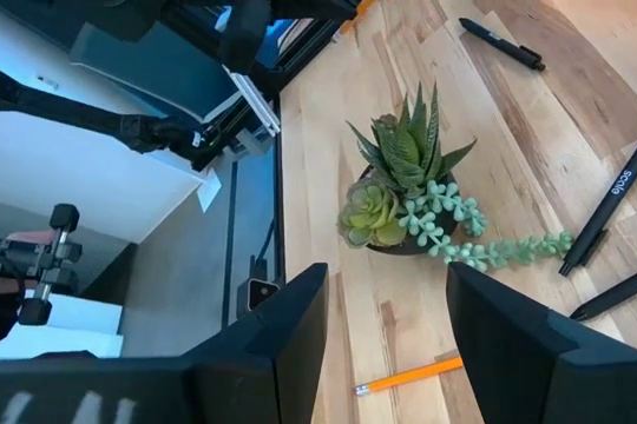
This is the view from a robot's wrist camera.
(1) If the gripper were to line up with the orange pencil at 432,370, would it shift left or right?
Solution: right
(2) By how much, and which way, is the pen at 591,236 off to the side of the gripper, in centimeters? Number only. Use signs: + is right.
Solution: +14.9
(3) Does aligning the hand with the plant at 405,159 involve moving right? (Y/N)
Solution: Y
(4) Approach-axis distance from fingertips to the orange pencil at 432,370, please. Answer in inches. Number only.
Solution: 5.8
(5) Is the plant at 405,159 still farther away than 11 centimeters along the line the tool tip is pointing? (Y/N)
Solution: Y
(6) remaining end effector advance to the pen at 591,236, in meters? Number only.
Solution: 0.142
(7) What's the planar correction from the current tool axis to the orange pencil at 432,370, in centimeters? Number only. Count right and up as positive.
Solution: [+5.0, -17.1]
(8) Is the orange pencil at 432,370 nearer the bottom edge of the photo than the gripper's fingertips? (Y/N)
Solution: Y
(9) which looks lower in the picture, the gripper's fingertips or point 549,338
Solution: point 549,338
